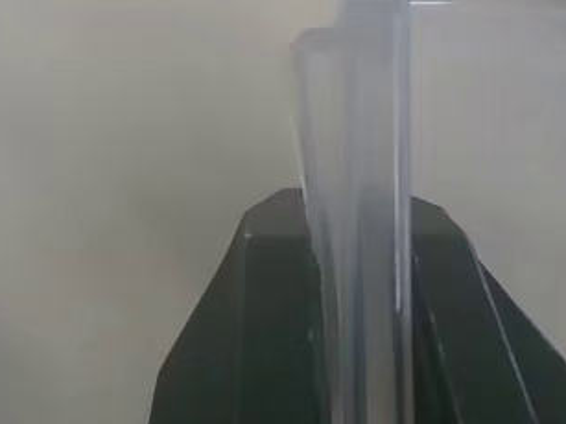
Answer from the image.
Question: Estimate the distance between the camera and pixel [391, 247]. Answer in a sentence.
Answer: From where the picture was taken, pixel [391, 247] is about 76 mm away.

Question: What is the depth value of pixel [286, 200]? Answer in a sentence.
Answer: Pixel [286, 200] appears at a camera distance of 86 mm.

Question: Let me know whether pixel [270, 214] is farther from the camera than 200 mm. Reply YES or NO.
Answer: NO

